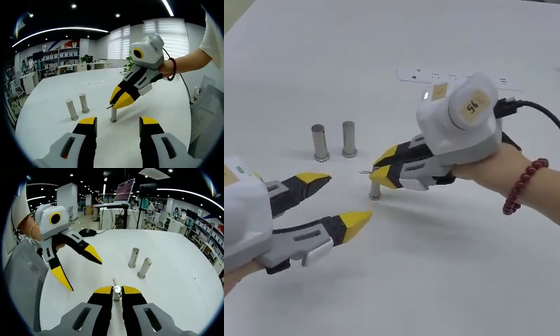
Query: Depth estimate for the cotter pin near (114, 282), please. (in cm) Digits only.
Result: 18.3
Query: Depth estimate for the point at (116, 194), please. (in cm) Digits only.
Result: 61.5
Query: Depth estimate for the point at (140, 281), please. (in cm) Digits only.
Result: 18.9
